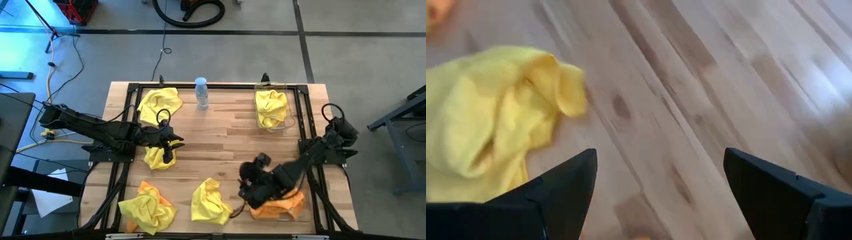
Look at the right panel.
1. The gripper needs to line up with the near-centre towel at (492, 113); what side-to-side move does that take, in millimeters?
left by 171 millimeters
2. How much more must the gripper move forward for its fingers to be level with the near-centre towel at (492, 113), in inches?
roughly 4.7 inches
